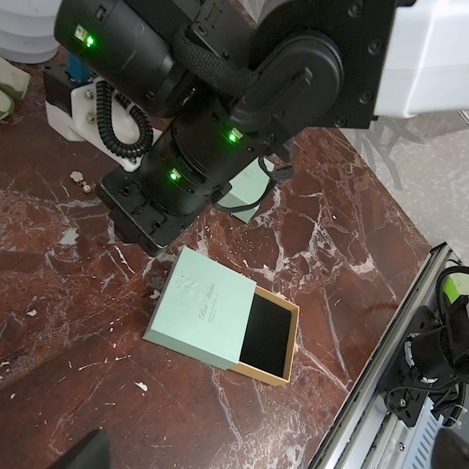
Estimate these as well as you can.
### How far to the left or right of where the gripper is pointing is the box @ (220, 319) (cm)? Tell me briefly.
Should be 5.2 centimeters left.

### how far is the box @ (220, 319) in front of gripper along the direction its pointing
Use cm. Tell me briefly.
About 21.1 centimeters along the axis.

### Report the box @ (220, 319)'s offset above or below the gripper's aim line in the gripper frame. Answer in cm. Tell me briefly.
Go 11.1 centimeters down.

